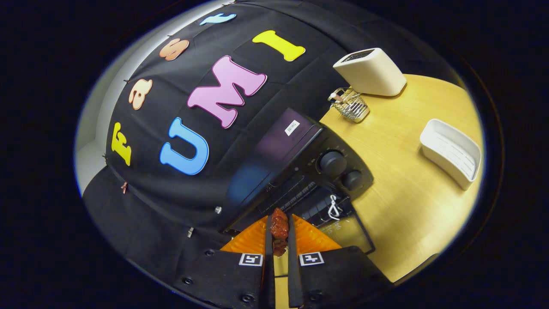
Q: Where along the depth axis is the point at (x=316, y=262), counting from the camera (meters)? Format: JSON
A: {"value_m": 0.057}
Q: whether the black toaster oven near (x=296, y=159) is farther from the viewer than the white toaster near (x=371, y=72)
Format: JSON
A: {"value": false}
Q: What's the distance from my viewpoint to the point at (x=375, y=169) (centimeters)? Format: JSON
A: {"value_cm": 25.8}
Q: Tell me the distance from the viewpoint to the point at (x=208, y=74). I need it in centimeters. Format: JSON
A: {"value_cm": 52.9}
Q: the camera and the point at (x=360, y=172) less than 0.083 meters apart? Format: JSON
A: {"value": false}
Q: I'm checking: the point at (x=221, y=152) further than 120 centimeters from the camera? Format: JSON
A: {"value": false}
